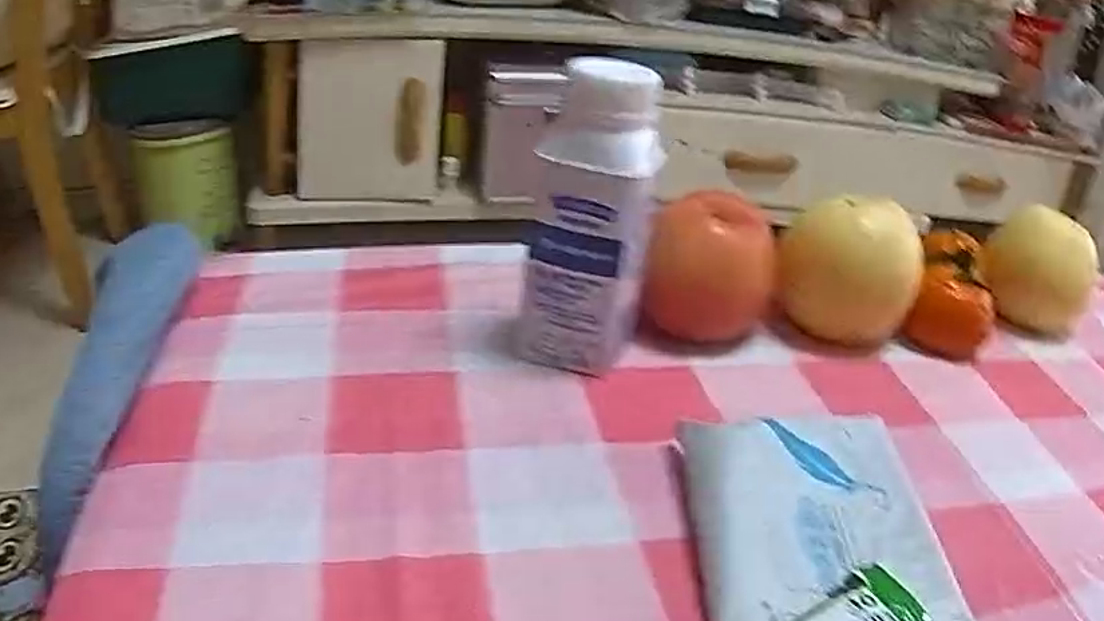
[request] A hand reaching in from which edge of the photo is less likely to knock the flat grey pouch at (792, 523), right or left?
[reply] left
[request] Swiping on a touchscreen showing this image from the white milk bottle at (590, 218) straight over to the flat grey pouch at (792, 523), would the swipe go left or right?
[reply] right
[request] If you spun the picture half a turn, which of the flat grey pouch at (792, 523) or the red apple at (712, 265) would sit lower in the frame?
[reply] the red apple
